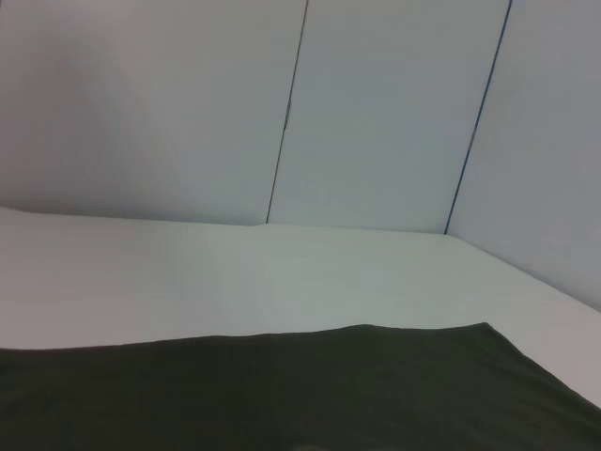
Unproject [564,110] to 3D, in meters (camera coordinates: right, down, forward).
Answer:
(0.421, -0.186, 0.899)

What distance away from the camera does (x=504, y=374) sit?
0.57m

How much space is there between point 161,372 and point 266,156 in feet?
1.60

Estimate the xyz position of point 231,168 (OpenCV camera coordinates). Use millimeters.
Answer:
(-94, -91, 858)

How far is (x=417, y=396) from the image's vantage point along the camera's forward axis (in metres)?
0.49

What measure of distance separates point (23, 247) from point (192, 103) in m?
0.30

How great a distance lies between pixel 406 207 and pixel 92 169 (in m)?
0.54

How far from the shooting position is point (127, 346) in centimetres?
47.5

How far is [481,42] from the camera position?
0.99 m

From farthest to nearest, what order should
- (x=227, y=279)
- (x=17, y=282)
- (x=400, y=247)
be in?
(x=400, y=247) → (x=227, y=279) → (x=17, y=282)

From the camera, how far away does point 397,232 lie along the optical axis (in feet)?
3.36

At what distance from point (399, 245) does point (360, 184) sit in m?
0.12

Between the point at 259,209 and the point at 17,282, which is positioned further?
the point at 259,209

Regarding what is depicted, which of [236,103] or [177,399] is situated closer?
[177,399]

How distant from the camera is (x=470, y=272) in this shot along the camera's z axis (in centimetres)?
87.8

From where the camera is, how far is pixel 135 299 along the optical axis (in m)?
0.56

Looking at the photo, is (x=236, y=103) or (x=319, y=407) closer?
(x=319, y=407)

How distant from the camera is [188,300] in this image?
0.58 metres

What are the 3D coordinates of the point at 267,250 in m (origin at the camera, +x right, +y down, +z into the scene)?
(-0.037, 0.029, 0.782)

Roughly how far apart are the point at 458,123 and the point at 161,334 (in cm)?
71.5

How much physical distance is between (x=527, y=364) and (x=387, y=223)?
0.45m

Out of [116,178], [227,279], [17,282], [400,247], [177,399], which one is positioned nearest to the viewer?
[177,399]

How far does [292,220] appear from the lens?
929 millimetres
